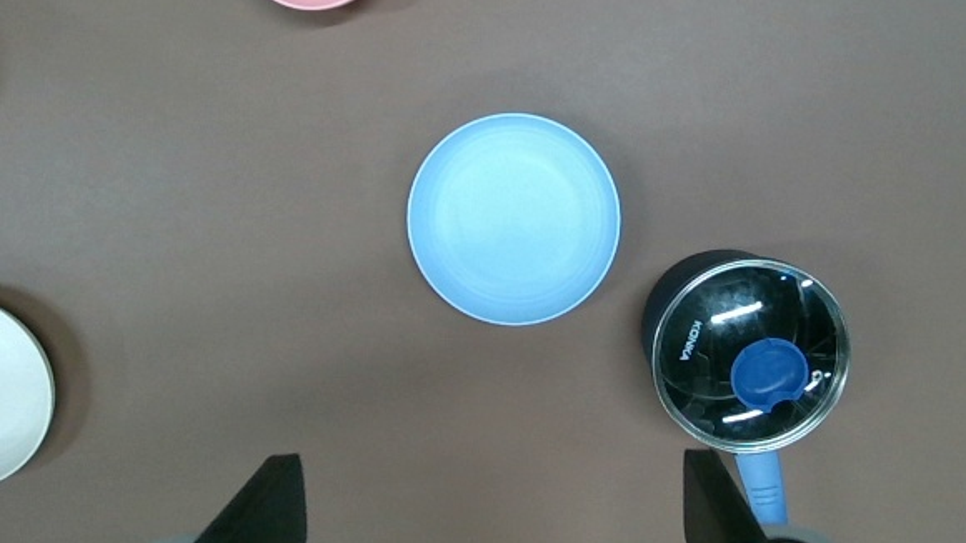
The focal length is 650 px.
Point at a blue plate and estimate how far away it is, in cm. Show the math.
Position in the image: (512, 219)
Edges: (438, 144), (590, 296)
Span in pixels = √((590 - 438)² + (296 - 144)²) = 215 px
Actual span ≈ 20.3 cm
Depth = focal length · actual span / span in pixels = 650 · 20.3 / 215 = 61.4 cm
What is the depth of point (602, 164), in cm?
60.0
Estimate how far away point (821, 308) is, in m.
0.545
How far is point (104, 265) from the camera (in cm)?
63.0
